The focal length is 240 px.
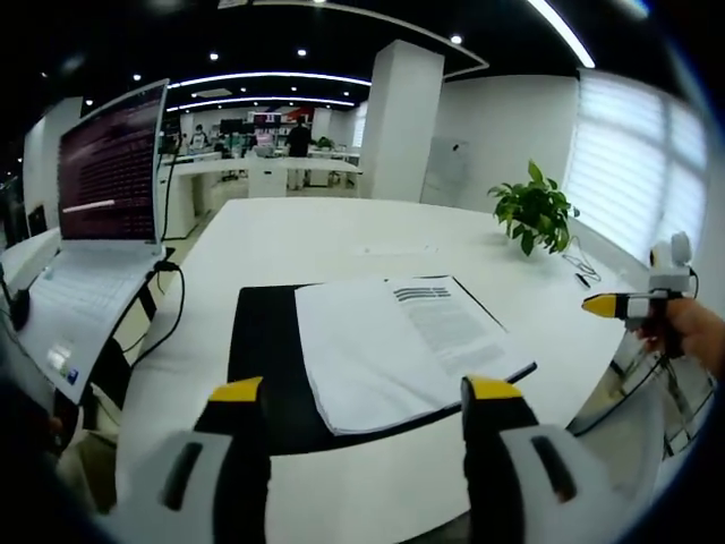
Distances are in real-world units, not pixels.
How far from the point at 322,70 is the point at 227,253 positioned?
5.110 m

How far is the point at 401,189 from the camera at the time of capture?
298.4 centimetres

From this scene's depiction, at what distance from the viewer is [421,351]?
341 mm

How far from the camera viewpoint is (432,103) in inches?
95.16

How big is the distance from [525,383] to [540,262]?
2.435ft

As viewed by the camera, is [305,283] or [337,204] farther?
[337,204]

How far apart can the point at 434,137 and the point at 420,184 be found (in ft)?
4.218

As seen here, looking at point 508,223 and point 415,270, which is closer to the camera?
point 415,270

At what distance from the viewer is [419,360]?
32.4 centimetres

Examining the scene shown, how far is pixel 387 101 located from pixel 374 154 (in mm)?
712

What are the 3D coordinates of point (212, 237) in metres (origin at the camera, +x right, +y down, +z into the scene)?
(-0.450, -0.101, 0.593)

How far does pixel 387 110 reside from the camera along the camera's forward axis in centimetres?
233.8

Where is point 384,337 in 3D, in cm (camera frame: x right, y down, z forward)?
(3.0, 10.2, 36.2)

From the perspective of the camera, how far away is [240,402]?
77mm

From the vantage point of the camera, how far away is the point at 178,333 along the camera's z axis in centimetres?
29.1

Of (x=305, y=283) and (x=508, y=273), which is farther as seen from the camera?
(x=508, y=273)

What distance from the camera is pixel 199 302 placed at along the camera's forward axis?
36.5cm

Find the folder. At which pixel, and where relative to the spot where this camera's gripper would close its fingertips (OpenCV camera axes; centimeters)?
(266, 339), offset (-15.2, 4.3, 21.2)
